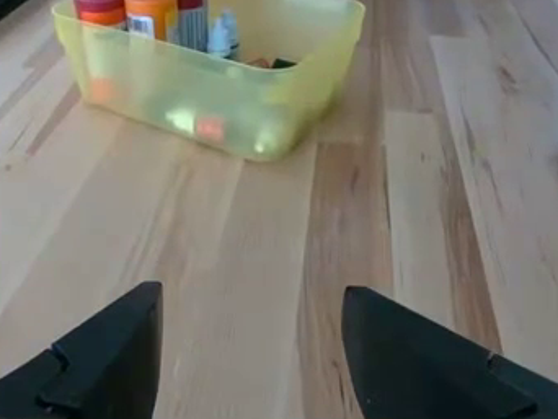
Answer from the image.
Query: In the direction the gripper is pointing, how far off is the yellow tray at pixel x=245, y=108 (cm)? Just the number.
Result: 22.3
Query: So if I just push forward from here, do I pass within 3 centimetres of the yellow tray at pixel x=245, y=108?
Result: Yes.
